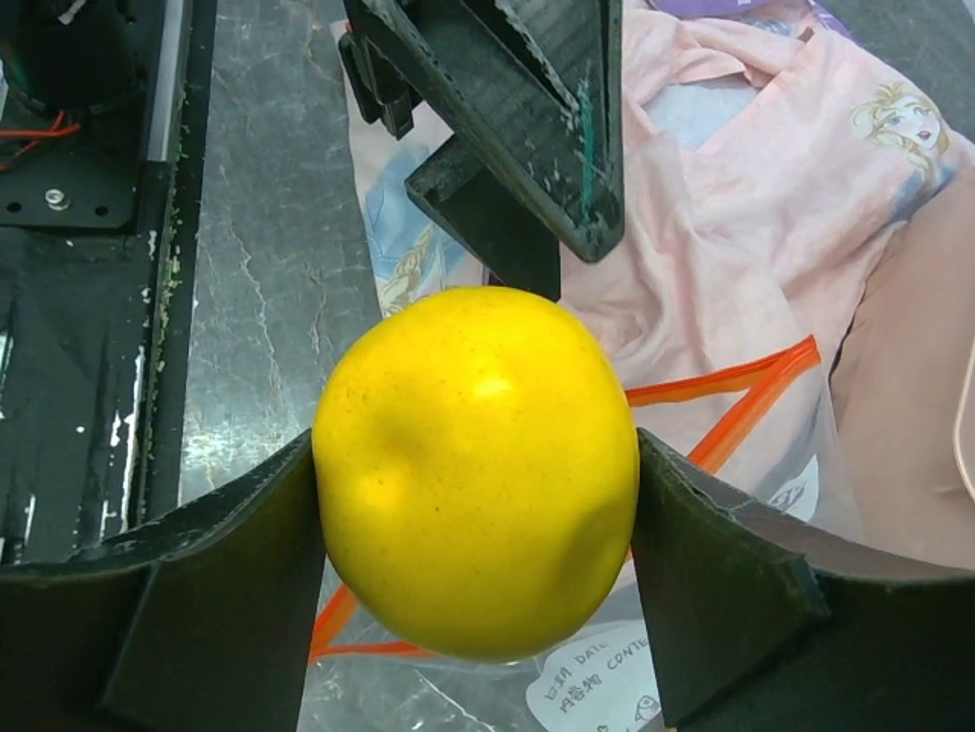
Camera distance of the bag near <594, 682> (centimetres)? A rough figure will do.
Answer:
29 cm, roughly.
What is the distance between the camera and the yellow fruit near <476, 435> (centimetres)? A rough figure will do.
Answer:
About 11 cm from the camera.
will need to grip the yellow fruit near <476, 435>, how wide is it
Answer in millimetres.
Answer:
Close to 65 mm.
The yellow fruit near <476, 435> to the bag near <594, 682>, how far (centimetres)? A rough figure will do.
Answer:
23 cm or so.
